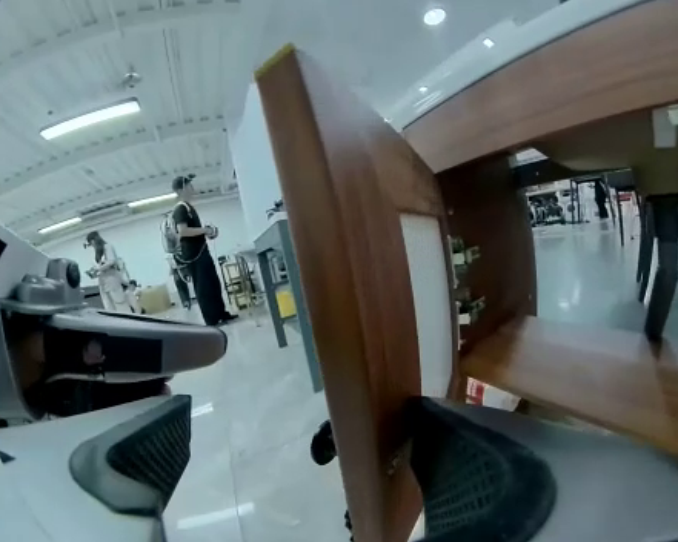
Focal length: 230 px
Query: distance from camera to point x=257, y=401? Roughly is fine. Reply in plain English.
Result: It's about 3 ft away.
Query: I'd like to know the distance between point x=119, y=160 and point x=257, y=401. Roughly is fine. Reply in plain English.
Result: Looks like 13 ft.
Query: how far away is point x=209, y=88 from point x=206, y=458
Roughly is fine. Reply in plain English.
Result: 11 ft
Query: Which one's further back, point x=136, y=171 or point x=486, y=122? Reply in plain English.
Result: That would be point x=136, y=171.
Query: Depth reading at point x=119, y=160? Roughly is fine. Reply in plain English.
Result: Its depth is about 8 ft.
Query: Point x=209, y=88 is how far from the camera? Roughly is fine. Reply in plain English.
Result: Its depth is about 7 ft.
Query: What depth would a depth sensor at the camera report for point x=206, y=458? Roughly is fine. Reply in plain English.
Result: Looks like 2 ft.
